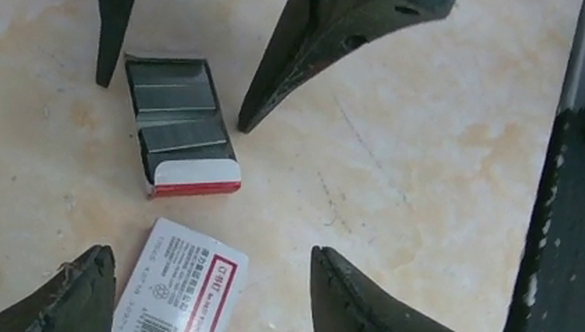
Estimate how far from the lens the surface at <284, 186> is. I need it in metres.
Estimated at 0.274 metres.
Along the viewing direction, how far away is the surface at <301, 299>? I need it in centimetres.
Its depth is about 24.8 centimetres.
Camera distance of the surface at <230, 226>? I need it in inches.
The camera is 9.9 inches from the surface at <230, 226>.
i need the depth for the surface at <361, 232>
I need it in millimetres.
279 millimetres or so.
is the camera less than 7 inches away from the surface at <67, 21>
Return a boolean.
False
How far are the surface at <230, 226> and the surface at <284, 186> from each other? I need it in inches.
Looks like 1.4 inches.
